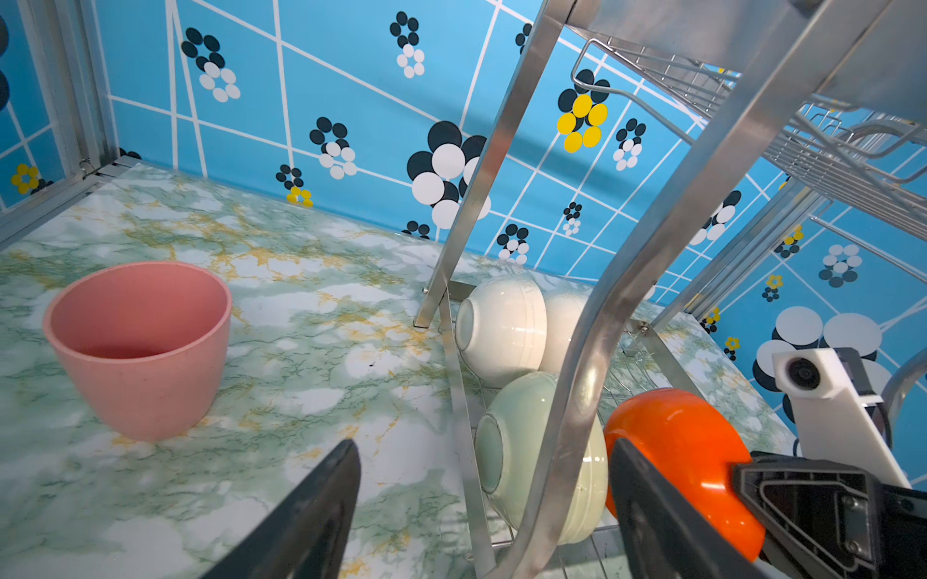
### In your own frame, how far and which ways do you need to move to touch the rack leg @ <539, 43>? (Unit: centimetres)
right: 4.8, up: 12.4, forward: 24.7

### Measure the gap from the fingertips to the pink cup @ <136, 324>. (Unit: centimetres) Digits only.
27.8

### gripper to the cream-white bowl @ <500, 328>: go left or go right?
right

